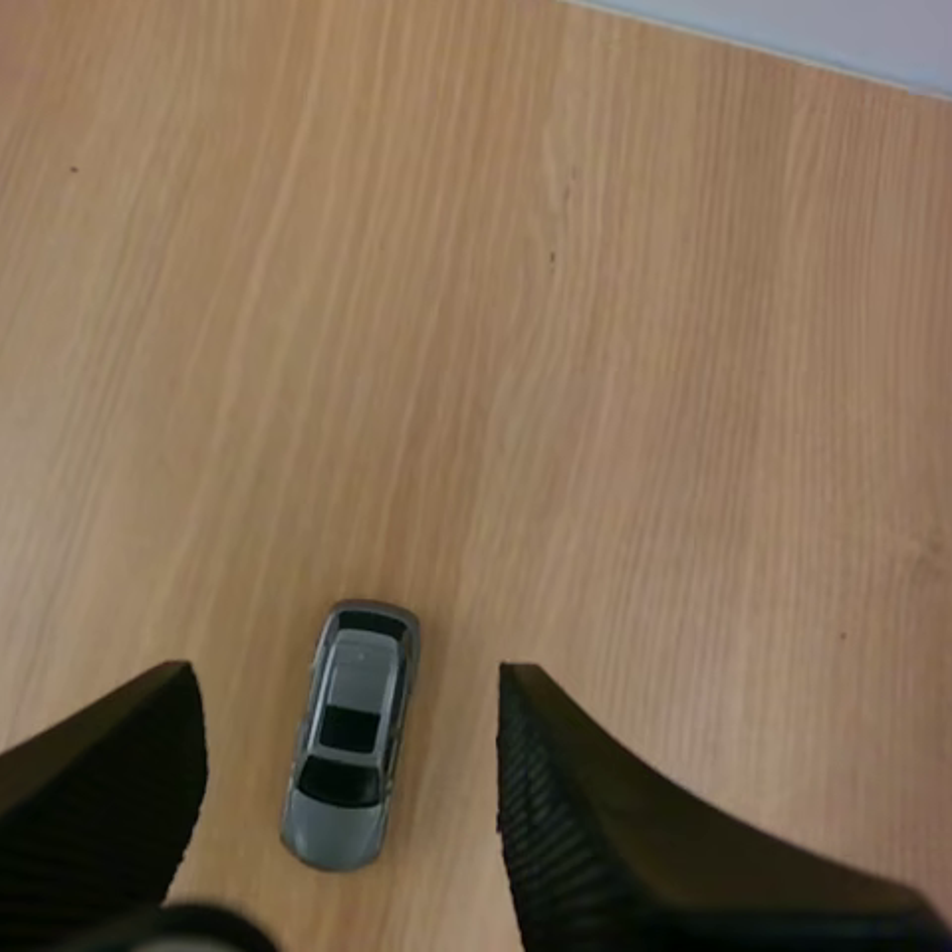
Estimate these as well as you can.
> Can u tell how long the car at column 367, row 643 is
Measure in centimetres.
about 6.7cm
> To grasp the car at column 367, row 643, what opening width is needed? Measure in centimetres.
about 2.5cm
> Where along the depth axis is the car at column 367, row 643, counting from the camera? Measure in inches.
about 7.7in
